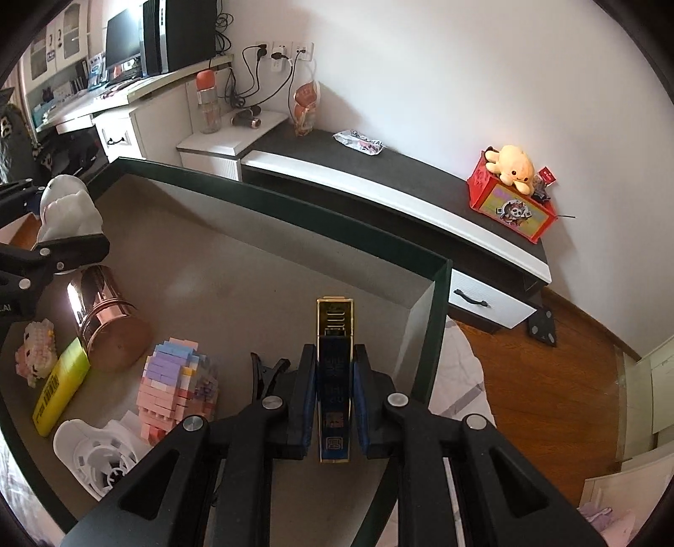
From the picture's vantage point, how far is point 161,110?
57.8 cm

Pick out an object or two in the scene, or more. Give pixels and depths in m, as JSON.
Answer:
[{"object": "slim blue-and-gold box", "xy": [334, 370], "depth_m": 0.105}]

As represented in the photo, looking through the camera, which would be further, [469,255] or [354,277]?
[469,255]

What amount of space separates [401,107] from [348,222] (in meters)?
0.927

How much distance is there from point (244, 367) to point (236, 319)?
0.031m

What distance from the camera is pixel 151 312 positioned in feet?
0.471

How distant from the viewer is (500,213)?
29.61 inches

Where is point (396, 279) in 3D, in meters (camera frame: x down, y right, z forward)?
(-0.005, 0.038, 0.153)

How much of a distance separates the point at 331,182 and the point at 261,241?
0.631 metres

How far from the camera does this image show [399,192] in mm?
758

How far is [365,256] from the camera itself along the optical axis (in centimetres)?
14.9

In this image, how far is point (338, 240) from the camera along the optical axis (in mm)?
147

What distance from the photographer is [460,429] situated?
6.4 cm

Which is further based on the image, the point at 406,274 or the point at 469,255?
the point at 469,255

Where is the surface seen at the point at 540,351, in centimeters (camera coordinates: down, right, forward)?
(32.9, 108.0, 99.5)

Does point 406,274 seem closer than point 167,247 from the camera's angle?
Yes

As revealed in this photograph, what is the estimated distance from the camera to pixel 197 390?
96mm

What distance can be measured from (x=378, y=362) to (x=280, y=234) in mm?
99
